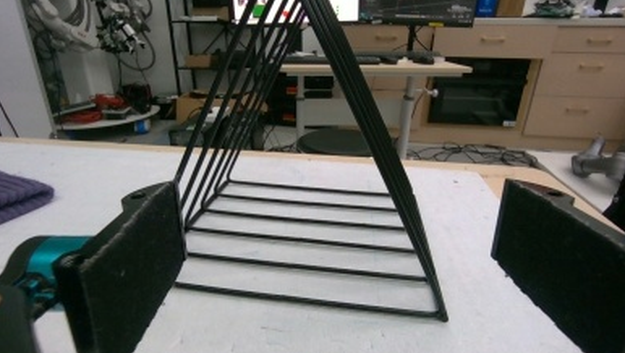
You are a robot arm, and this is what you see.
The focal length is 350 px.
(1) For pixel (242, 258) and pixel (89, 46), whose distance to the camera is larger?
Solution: Pixel (89, 46)
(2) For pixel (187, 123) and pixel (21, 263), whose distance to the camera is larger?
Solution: Pixel (187, 123)
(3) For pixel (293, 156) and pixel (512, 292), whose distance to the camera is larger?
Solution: Pixel (293, 156)
